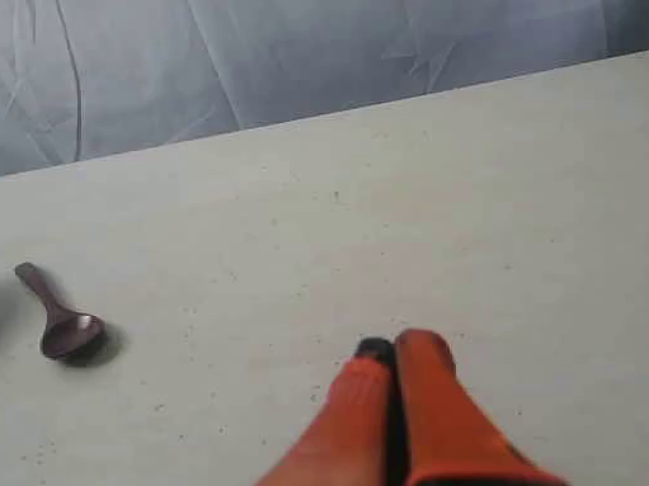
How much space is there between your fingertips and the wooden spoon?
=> 0.395 m.
